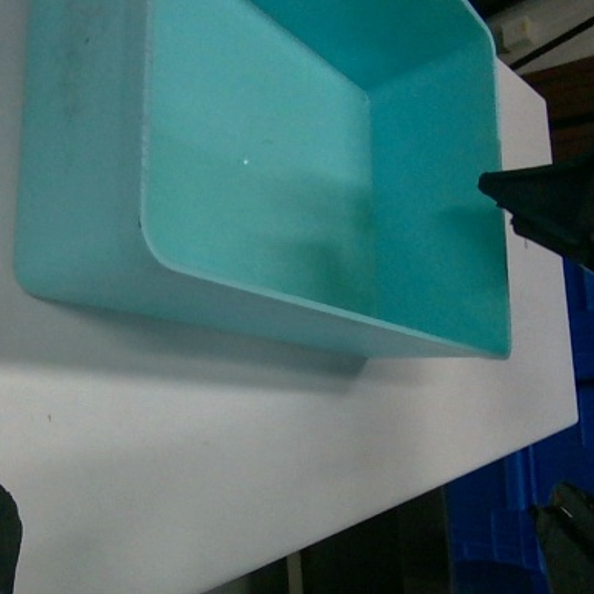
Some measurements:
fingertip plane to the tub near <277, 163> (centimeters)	33.7
